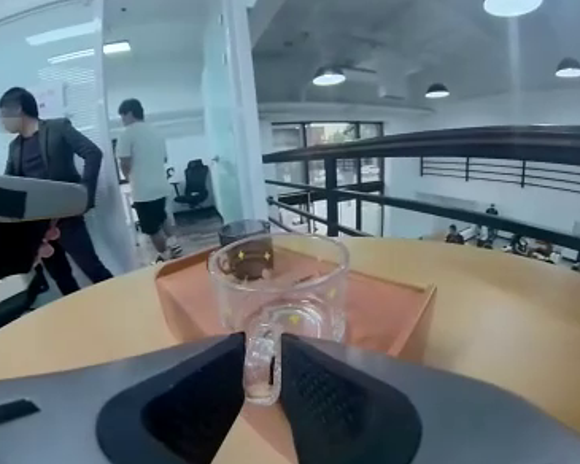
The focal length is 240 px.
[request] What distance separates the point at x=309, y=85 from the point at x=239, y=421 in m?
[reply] roughly 5.29 m
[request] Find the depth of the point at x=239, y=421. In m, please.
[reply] About 0.15 m from the camera.
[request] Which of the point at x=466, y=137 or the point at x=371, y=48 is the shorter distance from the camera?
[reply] The point at x=466, y=137 sits closer.
